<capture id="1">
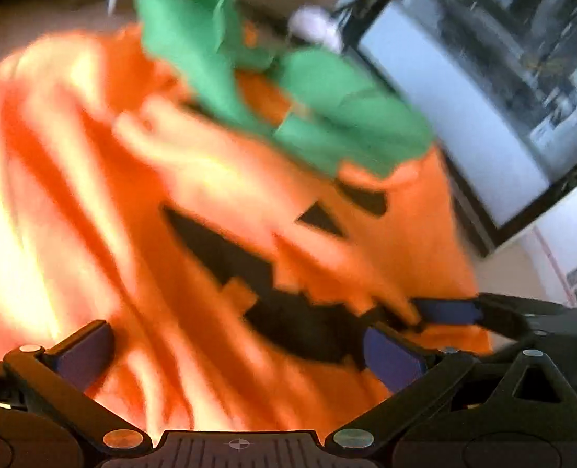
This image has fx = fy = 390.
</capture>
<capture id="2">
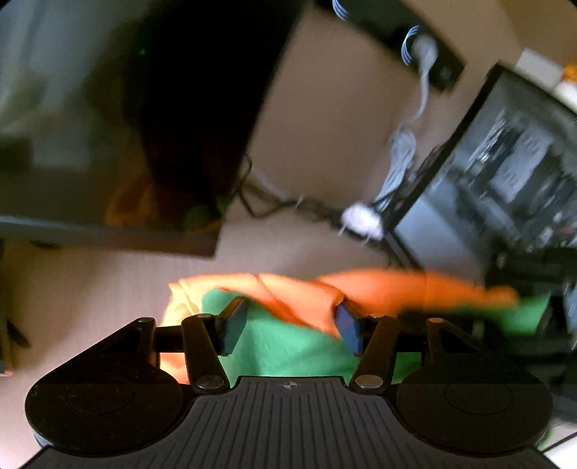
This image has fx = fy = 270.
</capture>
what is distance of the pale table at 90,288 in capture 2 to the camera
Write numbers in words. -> Nineteen centimetres.
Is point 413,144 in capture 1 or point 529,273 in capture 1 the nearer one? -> Point 413,144 in capture 1.
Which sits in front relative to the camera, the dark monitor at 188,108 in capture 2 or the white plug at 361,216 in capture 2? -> The dark monitor.
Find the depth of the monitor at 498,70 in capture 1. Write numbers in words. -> Thirty-seven centimetres.
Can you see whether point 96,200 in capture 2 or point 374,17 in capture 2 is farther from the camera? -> Point 374,17 in capture 2.
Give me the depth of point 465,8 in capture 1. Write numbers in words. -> Thirty-eight centimetres.
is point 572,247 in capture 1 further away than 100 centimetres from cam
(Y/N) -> N.
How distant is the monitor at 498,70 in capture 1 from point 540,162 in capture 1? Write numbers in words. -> Eleven centimetres.
